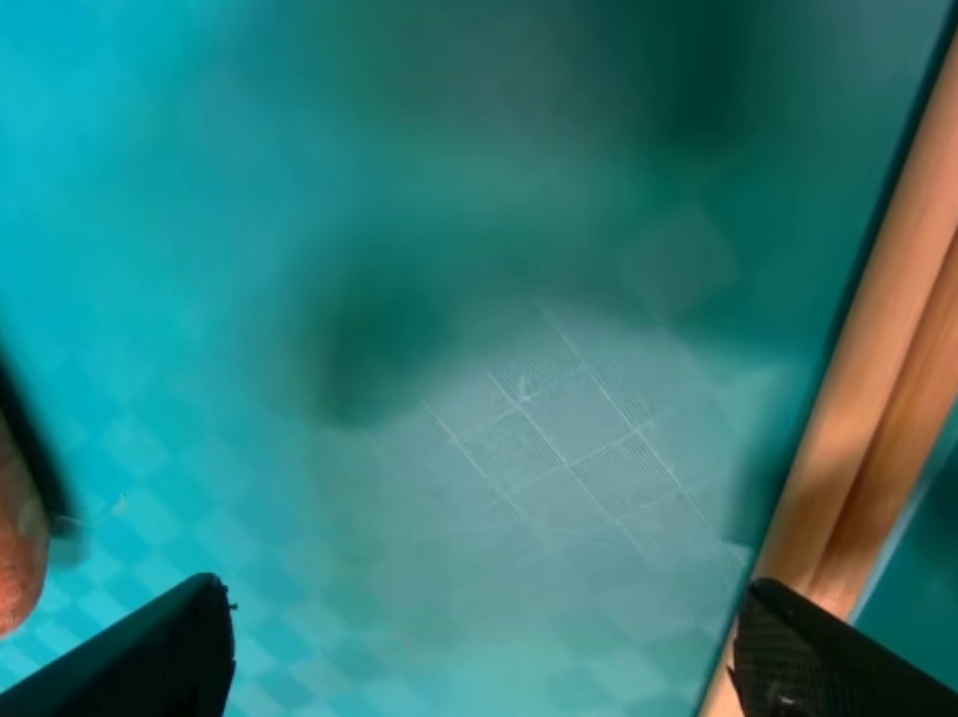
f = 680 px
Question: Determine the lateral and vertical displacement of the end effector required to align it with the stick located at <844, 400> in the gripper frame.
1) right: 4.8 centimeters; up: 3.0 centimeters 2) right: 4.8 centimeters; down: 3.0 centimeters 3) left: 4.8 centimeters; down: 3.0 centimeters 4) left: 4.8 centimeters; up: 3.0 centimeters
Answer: 1

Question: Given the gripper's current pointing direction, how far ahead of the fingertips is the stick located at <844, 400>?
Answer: 0.7 centimeters

